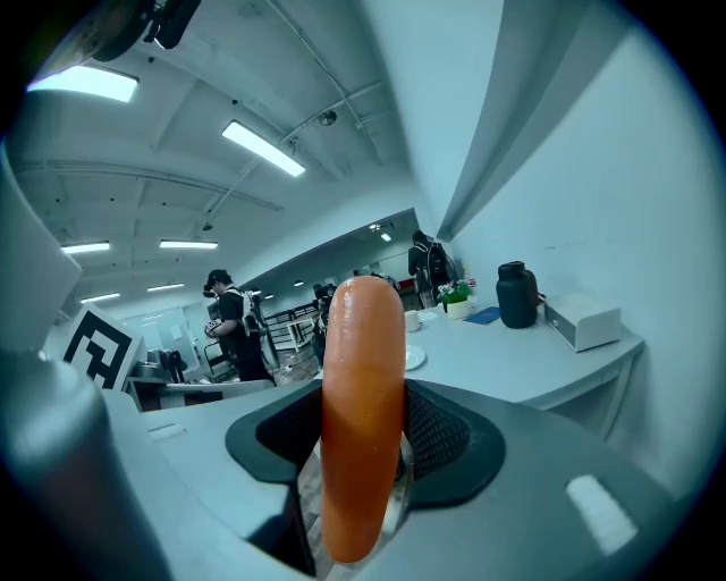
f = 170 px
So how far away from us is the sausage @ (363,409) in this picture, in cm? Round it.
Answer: It's 8 cm away.
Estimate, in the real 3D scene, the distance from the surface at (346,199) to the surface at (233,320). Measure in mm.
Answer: I'd say 2753 mm.
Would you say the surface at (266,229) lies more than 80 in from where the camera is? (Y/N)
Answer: Y
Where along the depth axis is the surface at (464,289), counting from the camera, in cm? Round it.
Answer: The camera is 79 cm from the surface at (464,289).
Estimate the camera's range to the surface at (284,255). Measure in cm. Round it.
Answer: That's 350 cm.
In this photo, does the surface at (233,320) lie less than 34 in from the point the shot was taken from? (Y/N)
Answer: N
